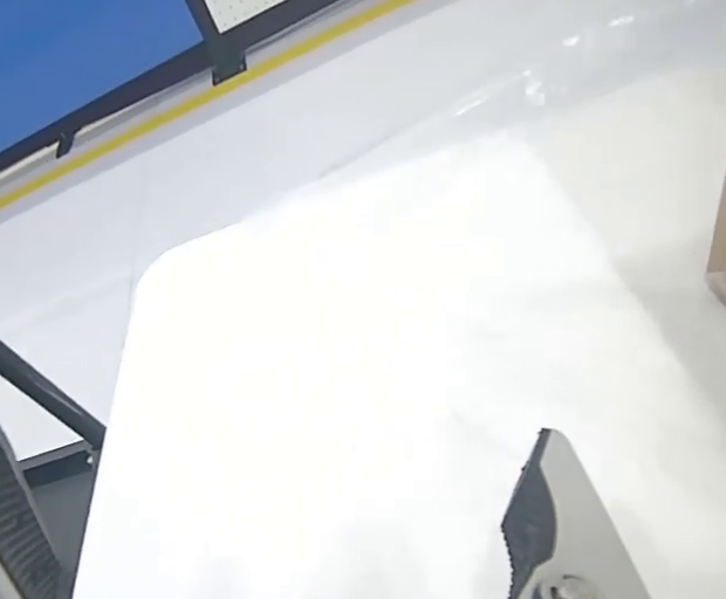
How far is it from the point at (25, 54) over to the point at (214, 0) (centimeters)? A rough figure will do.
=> 66 cm
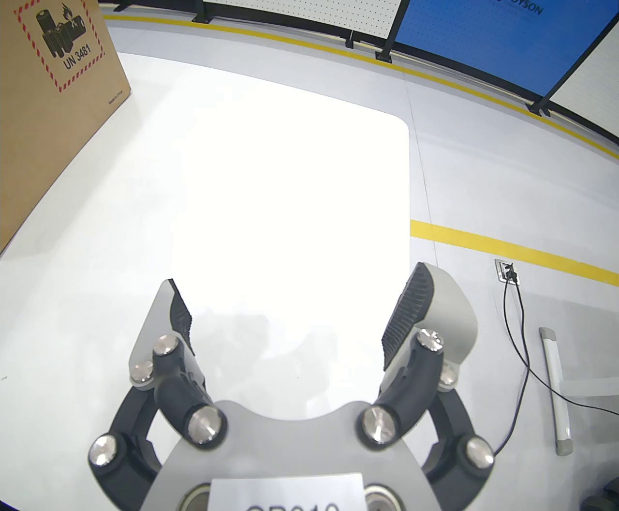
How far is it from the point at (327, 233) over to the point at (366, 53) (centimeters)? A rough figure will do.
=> 224 cm
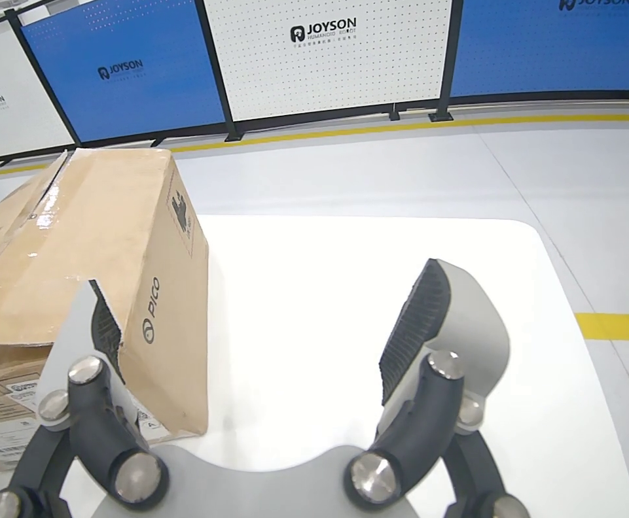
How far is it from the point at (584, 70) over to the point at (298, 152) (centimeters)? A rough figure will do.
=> 181 cm
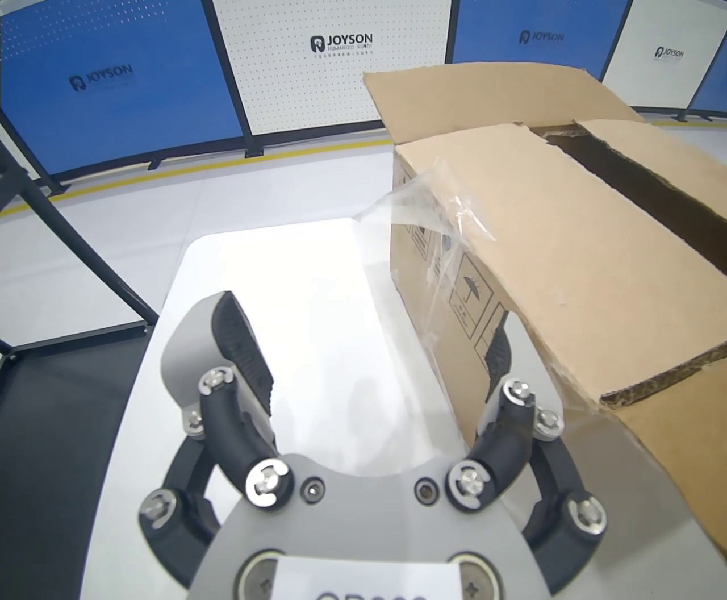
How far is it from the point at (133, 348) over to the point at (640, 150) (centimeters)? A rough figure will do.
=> 83 cm
